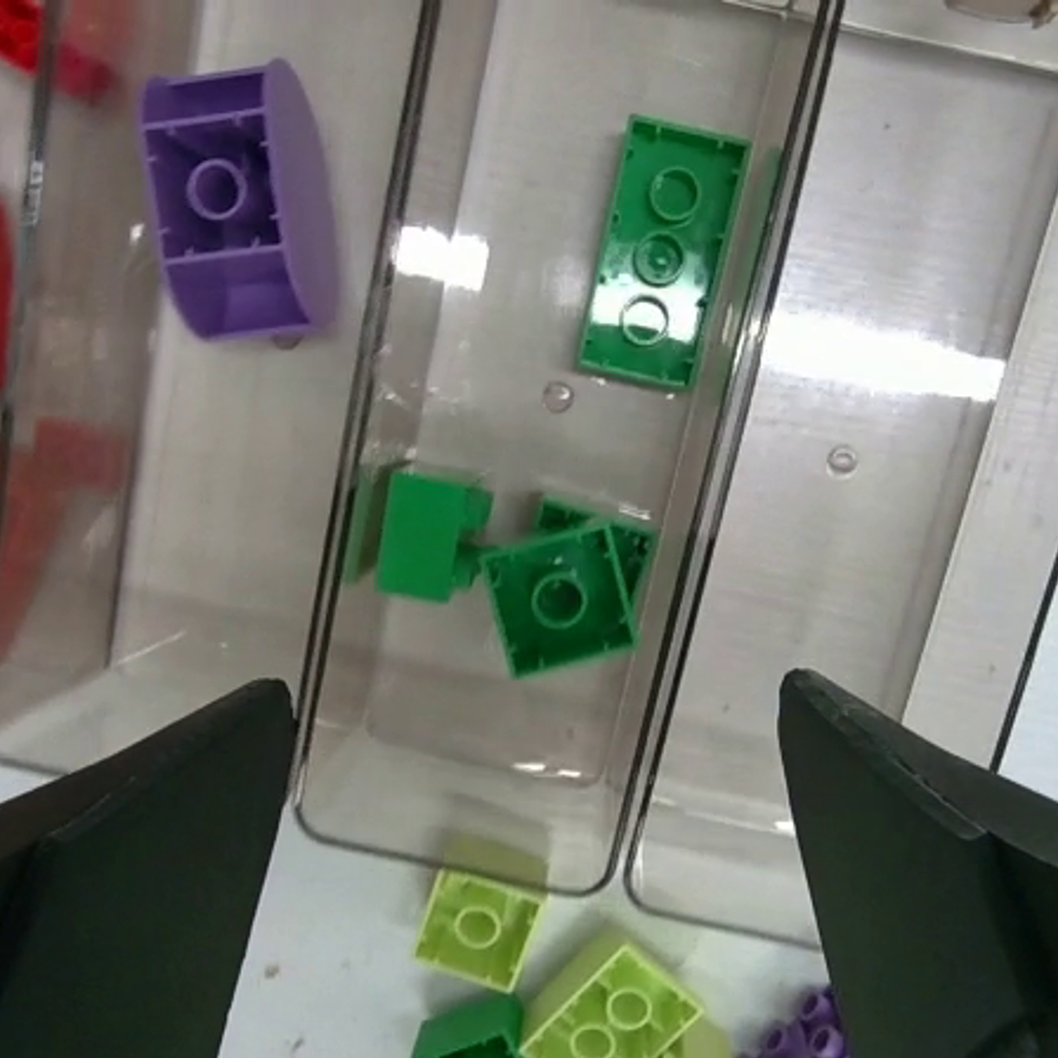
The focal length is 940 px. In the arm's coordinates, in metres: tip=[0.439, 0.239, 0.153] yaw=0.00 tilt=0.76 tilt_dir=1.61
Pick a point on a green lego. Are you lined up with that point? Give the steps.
Green lego: at (681, 178)
Spot straight below the gripper: (559, 617)
Error right in the image ~ 0.032 m
Error up in the image ~ 0.110 m
Image right, in the arm's axes = (cos(yaw), sin(yaw)) = (cos(0.00), sin(0.00)) = (1.000, 0.000)
Image up, in the arm's axes = (-sin(yaw), cos(yaw)) = (0.000, 1.000)
Move = error right * image right + error up * image up = 0.032 * (1.000, 0.000) + 0.110 * (0.000, 1.000) = (0.032, 0.110) m
New position = tip + move = (0.439, 0.239) + (0.032, 0.110) = (0.471, 0.349) m
Distance to move = sqrt(0.032**2 + 0.110**2) = 0.115 m
Lined up (within 0.02 m)? 0.115 >= 0.02, so no
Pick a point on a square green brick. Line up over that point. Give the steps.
Square green brick: at (480, 922)
Spot straight below the gripper: (559, 617)
Error right in the image ~ -0.026 m
Error up in the image ~ -0.095 m
Image right, in the arm's axes = (cos(yaw), sin(yaw)) = (cos(0.00), sin(0.00)) = (1.000, 0.000)
Image up, in the arm's axes = (-sin(yaw), cos(yaw)) = (0.000, 1.000)
Move = error right * image right + error up * image up = -0.026 * (1.000, 0.000) + (-0.095) * (0.000, 1.000) = (-0.026, -0.095) m
New position = tip + move = (0.439, 0.239) + (-0.026, -0.095) = (0.413, 0.144) m
Distance to move = sqrt((-0.026)**2 + (-0.095)**2) = 0.098 m
Lined up already (within 0.02 m)? 0.098 >= 0.02, so no
